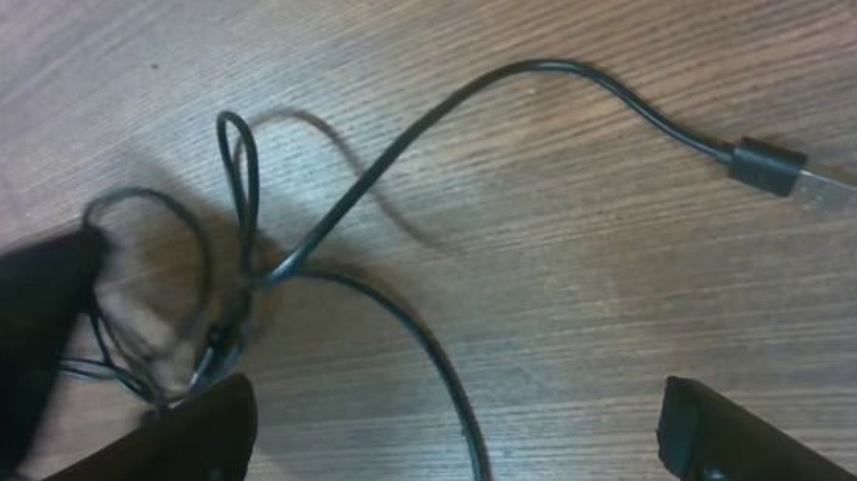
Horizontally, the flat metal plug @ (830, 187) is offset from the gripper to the right.
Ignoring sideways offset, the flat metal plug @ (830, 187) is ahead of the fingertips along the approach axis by 56 millimetres.
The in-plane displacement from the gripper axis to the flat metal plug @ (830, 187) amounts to 100 millimetres to the right and 23 millimetres up.
